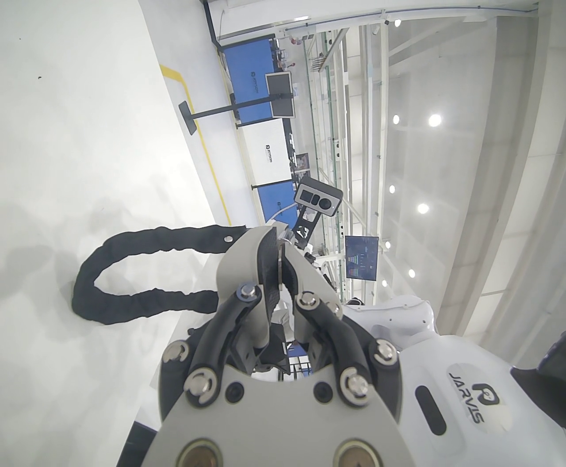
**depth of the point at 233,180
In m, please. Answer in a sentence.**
The distance between the lens and the point at 233,180 is 3.715 m.

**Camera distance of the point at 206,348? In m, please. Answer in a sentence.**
The point at 206,348 is at a depth of 0.068 m.

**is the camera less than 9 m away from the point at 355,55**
Yes

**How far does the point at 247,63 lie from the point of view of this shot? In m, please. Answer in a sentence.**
Looking through the camera, the point at 247,63 is about 3.698 m away.

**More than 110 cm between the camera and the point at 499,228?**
Yes

